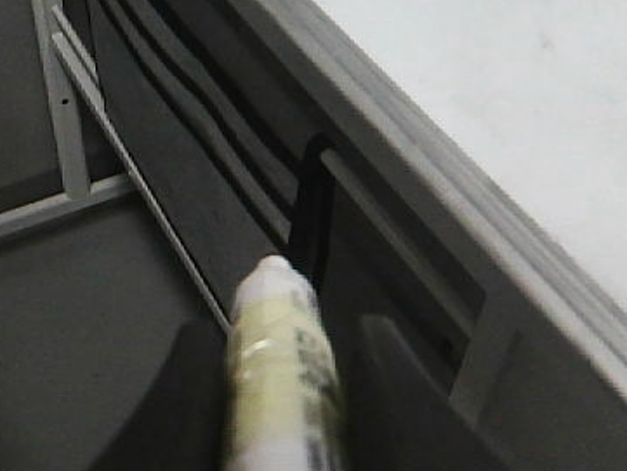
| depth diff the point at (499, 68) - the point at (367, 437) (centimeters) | 21.8 |
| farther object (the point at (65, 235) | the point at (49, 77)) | point at (65, 235) |
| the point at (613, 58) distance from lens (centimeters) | 28.7 |
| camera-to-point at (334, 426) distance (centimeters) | 10.2 |
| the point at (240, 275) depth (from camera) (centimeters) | 68.6 |
